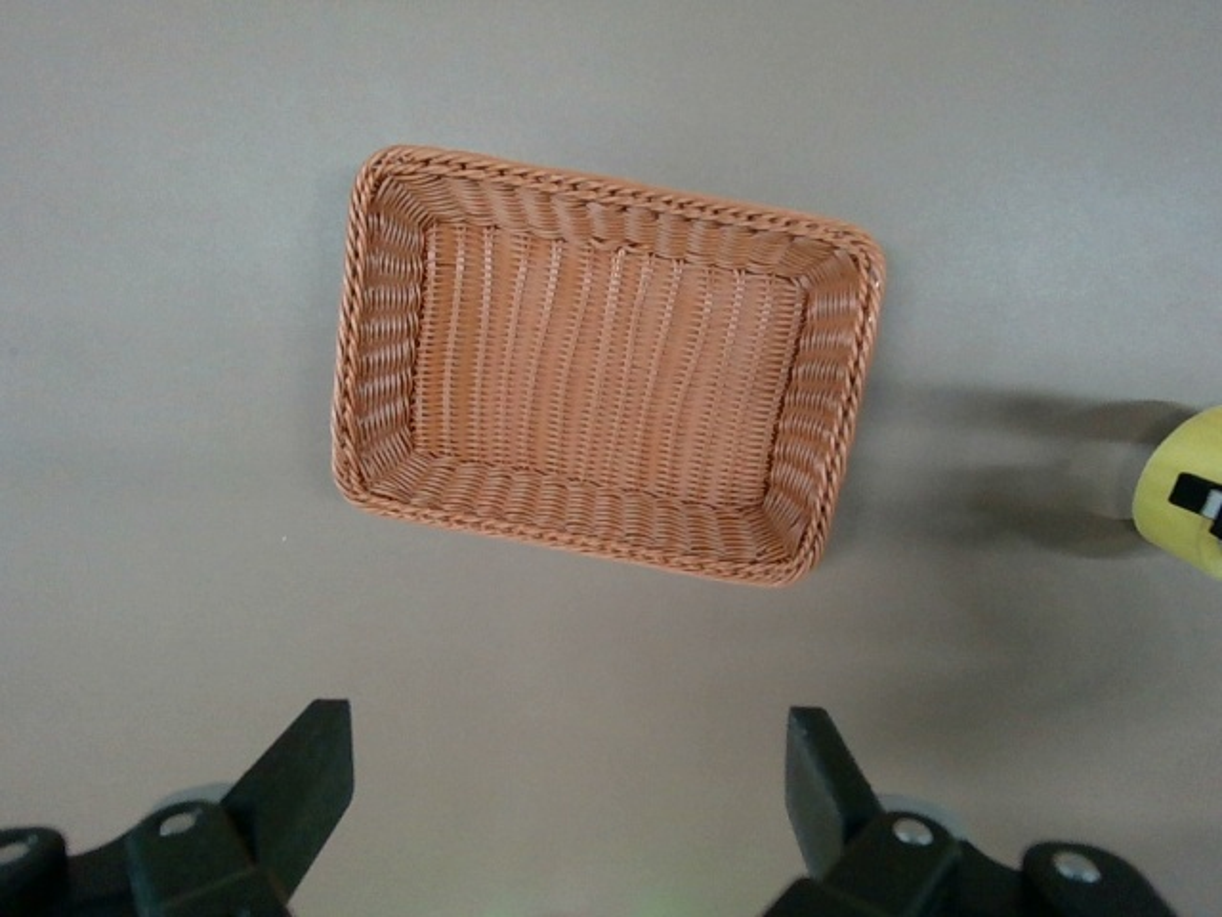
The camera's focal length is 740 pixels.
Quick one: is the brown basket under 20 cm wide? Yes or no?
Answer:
no
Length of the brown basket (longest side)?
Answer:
roughly 34.5 cm
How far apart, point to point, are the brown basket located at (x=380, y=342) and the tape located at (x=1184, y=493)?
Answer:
roughly 54.4 cm
